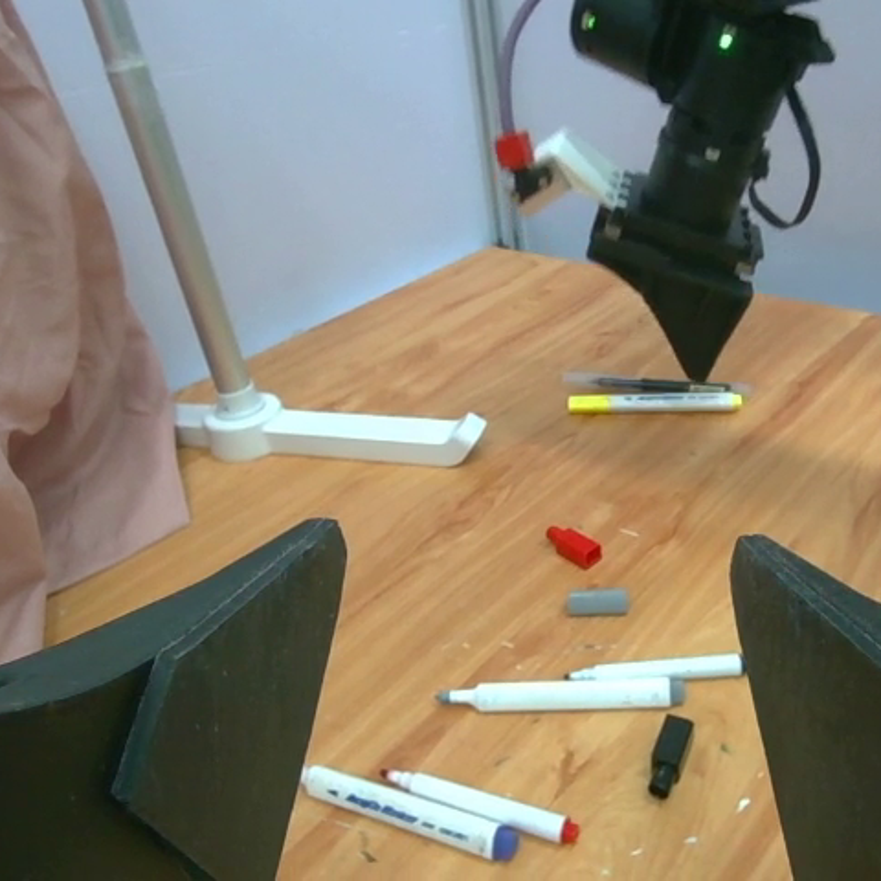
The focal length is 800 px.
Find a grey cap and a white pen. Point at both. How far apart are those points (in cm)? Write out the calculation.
Grey cap: pixel (588, 601), depth ≈ 40.2 cm
White pen: pixel (535, 821), depth ≈ 30.2 cm
Difference across the image ≈ 7.0 cm
Depth difference = 40.2 − 30.2 = 10.0 cm
Total distance = √(difference across the image² + depth difference²) = √(7.0² + 10.0²) = 12.2 cm
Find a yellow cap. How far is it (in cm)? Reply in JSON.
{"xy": [588, 404], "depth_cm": 57.4}
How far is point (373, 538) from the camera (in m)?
0.476
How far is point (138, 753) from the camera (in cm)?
7.5
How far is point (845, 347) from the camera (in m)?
0.629
